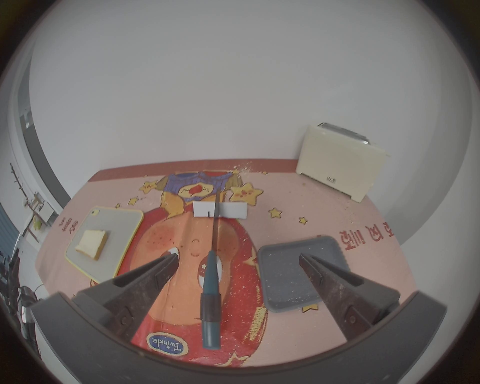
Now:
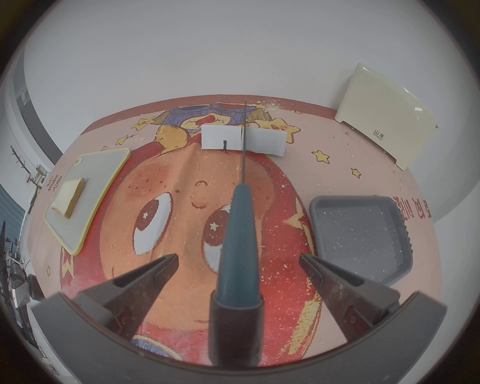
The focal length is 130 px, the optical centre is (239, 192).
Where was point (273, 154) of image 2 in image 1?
[240, 218]
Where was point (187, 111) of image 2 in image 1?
[182, 179]
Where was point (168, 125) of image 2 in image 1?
[168, 191]
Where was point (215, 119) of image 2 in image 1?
[202, 188]
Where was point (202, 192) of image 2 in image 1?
[196, 246]
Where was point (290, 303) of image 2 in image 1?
[247, 307]
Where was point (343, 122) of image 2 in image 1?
[301, 174]
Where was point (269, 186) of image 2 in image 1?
[236, 241]
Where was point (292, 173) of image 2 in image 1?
[252, 230]
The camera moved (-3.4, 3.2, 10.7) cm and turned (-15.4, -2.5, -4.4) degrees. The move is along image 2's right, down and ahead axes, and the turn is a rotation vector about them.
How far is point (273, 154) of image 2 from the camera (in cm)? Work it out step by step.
In image 1: (240, 218)
Lens distortion: small
Without the rotation = (240, 218) rotated by (15.4, 2.5, 4.4) degrees = (245, 183)
Disparity in y = 183 - 154 = 29 px
Pixels from centre = 183 - 192 = -9 px
Depth = (focal length · move down - pixels from centre · move ahead) / disparity = (130 · 3.2 - (-9) · 10.7) / 29 = (416 - (-96.3)) / 29 = 512.3 / 29 = 17.7 cm
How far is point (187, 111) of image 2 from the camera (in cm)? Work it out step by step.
In image 1: (182, 179)
Lens distortion: too large to triangulate
Depth by eye ≈ 26.1 cm
